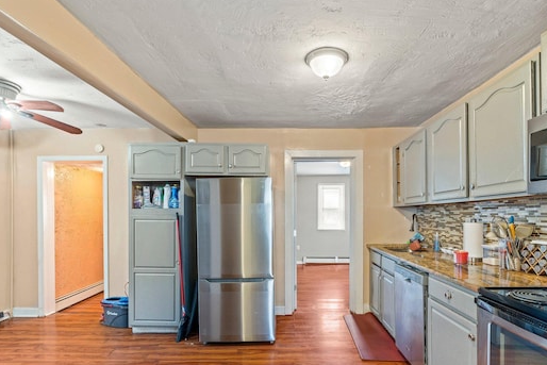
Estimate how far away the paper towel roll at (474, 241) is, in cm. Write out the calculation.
Edge pixels: (473, 221), (473, 259)
Real size ~ 30.5 cm
Size in pixels = 259 - 221 = 38 px
Focal length ~ 290 px
Distance from the camera = focal length * real size / size in pixels = 290 * 30.5 / 38 = 232.8 cm
